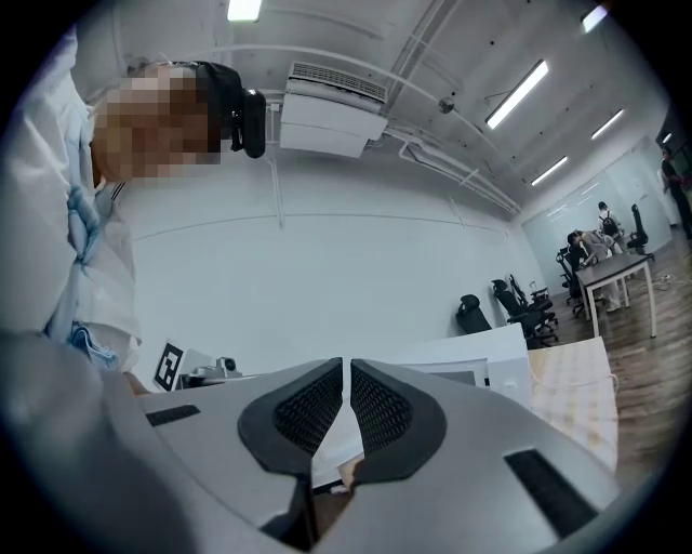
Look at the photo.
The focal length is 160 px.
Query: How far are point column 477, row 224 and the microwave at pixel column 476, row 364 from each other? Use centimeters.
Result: 326.0 centimeters
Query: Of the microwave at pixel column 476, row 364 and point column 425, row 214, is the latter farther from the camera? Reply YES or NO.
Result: YES
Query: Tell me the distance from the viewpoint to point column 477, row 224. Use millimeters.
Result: 2501 millimeters
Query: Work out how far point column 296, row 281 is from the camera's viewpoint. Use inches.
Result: 42.5 inches
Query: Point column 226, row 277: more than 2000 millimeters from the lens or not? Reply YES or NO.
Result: NO
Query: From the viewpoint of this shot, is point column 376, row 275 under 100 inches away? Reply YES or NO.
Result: YES
